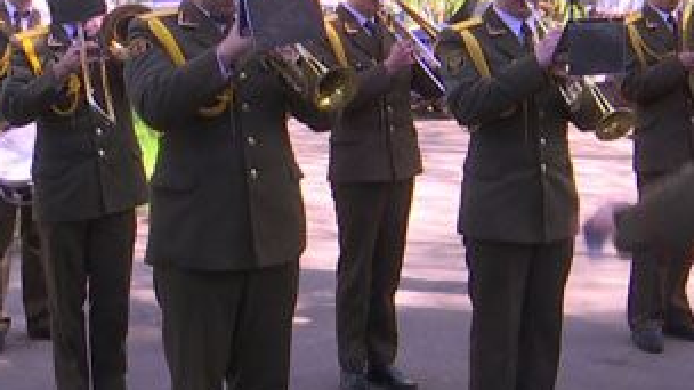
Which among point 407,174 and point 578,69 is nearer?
point 578,69

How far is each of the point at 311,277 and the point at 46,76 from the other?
350 centimetres

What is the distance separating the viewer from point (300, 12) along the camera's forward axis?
352cm

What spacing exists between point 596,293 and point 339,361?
2.46m

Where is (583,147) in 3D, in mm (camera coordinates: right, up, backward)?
(3324, 679, -14997)

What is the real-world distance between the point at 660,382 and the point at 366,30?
2.62m

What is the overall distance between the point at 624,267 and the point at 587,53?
451 cm

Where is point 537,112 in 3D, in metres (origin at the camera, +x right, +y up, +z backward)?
(0.85, 0.37, -4.72)

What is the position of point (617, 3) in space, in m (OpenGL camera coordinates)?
(4.79, 3.40, -18.71)

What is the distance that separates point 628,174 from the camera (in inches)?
493

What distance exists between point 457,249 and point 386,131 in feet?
10.6

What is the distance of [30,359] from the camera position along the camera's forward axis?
653cm

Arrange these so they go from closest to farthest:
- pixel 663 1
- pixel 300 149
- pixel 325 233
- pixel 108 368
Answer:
pixel 108 368 → pixel 663 1 → pixel 325 233 → pixel 300 149

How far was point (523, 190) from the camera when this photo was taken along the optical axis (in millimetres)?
4620

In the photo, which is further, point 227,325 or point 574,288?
point 574,288

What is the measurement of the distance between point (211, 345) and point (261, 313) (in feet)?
0.75

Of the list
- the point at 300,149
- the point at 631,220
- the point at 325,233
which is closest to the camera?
the point at 631,220

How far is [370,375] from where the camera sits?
240 inches

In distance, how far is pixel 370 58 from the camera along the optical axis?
6348mm

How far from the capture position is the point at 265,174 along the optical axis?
4.16 metres

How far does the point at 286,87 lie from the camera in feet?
13.7

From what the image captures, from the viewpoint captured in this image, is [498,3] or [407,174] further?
[407,174]

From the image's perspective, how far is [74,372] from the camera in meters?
5.42
